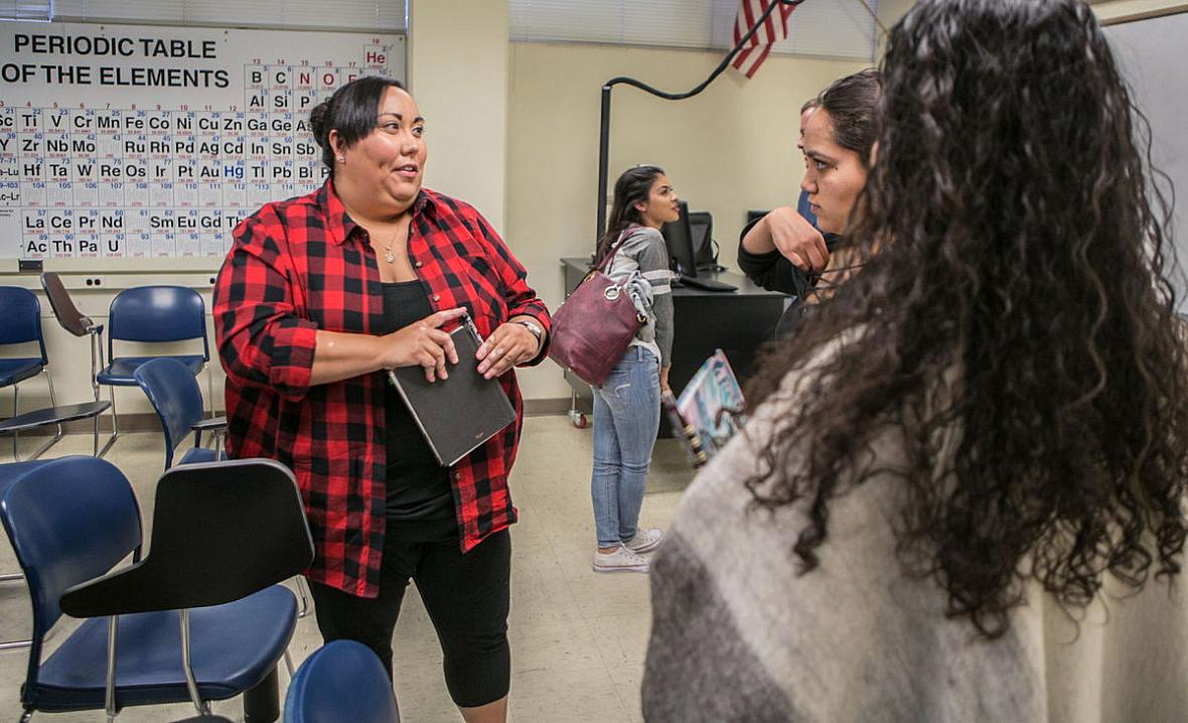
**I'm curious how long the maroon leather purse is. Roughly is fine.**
49 cm

